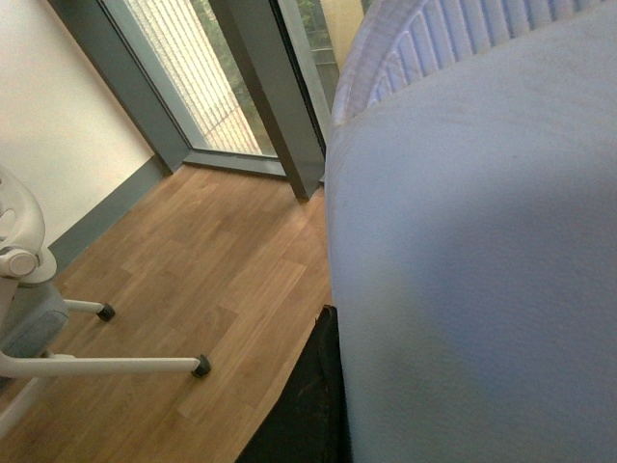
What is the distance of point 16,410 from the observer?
3.147 ft

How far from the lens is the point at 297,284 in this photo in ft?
3.279

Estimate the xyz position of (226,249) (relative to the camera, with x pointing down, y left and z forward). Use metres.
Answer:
(0.039, 0.256, 1.200)

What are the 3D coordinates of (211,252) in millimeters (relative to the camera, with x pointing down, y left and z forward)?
(49, 305, 1215)

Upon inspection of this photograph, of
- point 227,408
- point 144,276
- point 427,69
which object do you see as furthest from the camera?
point 144,276

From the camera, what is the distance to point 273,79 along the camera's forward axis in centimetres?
99.3

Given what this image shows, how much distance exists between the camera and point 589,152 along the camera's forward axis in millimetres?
83

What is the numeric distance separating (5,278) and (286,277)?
60.6 centimetres

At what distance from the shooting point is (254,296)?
1021 mm

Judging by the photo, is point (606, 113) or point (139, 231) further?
point (139, 231)

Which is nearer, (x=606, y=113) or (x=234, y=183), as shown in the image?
(x=606, y=113)

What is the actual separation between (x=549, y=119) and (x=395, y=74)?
0.038 meters

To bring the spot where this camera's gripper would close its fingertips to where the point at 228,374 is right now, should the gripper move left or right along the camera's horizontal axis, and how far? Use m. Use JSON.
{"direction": "left", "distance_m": 0.189}

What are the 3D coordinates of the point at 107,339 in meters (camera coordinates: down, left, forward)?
(0.289, 0.568, 1.080)

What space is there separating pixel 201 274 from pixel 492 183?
3.717 feet

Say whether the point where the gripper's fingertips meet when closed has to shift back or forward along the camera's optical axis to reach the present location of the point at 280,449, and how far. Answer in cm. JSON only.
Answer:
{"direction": "back", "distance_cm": 4.6}

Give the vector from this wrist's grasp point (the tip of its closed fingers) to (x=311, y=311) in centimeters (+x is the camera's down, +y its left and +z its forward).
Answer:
(15.6, 0.0, 82.1)

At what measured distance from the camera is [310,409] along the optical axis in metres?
0.066

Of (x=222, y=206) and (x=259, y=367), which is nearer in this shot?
(x=259, y=367)

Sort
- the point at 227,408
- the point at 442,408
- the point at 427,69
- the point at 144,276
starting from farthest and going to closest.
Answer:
the point at 144,276
the point at 227,408
the point at 427,69
the point at 442,408

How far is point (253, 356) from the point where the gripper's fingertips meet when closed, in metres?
0.837

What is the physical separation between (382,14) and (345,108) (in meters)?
0.024

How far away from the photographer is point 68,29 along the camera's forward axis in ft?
4.033

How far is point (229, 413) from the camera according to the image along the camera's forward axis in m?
0.808

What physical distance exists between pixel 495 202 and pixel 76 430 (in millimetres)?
1116

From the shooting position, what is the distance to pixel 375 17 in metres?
0.094
